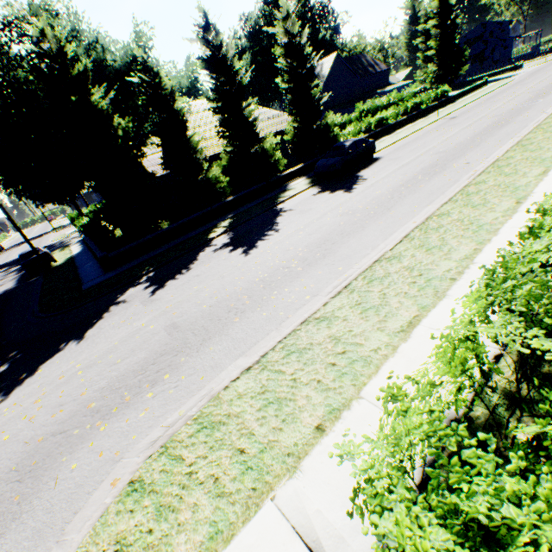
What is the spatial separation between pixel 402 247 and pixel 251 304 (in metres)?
4.22

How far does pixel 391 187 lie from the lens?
1218 cm

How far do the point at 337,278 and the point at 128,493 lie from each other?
18.8 feet

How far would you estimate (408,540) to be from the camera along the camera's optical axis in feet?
4.69

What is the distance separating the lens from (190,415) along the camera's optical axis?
15.2 feet

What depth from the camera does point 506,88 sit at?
95.4 feet

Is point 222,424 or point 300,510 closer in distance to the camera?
point 300,510

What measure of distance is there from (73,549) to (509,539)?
4662 mm

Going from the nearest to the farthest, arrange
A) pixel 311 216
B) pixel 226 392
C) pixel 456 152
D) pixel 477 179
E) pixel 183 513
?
pixel 183 513 → pixel 226 392 → pixel 477 179 → pixel 311 216 → pixel 456 152

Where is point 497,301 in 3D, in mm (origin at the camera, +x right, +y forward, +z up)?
(2179, 2719, -251)

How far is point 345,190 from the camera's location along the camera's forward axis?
1412cm

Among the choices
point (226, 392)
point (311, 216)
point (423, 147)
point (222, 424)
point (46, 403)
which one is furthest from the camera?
point (423, 147)

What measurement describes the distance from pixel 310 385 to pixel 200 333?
3473 millimetres

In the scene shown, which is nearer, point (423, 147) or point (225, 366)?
point (225, 366)

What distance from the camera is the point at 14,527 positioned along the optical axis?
156 inches

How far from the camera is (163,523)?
3.34 metres

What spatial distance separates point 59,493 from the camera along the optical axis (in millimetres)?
4211

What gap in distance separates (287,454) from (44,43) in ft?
61.7

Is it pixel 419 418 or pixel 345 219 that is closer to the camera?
pixel 419 418

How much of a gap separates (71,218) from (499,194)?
152 ft

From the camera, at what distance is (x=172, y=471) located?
3.88 metres

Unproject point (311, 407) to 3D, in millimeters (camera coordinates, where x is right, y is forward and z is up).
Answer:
(527, 4066, -1938)

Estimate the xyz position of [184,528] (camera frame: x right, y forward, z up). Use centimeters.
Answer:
(-108, 323, -295)
